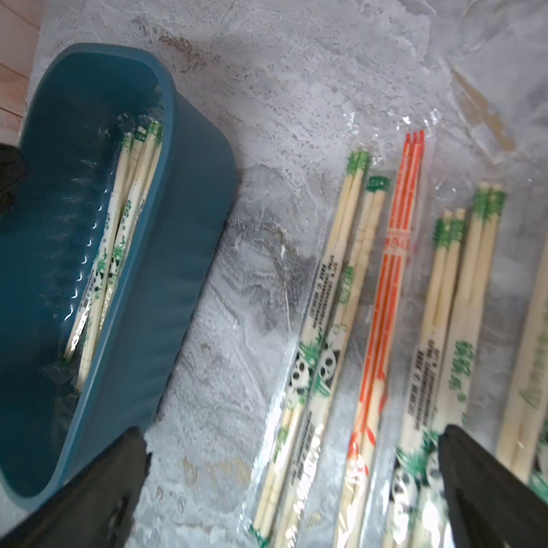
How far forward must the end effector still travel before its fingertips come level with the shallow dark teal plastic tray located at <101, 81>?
184 mm forward.
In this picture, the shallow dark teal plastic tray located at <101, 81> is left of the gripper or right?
Hmm, left.
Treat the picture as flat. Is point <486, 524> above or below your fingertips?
Point <486, 524> appears below the fingertips in the picture.
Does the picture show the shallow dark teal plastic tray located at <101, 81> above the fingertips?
Yes.
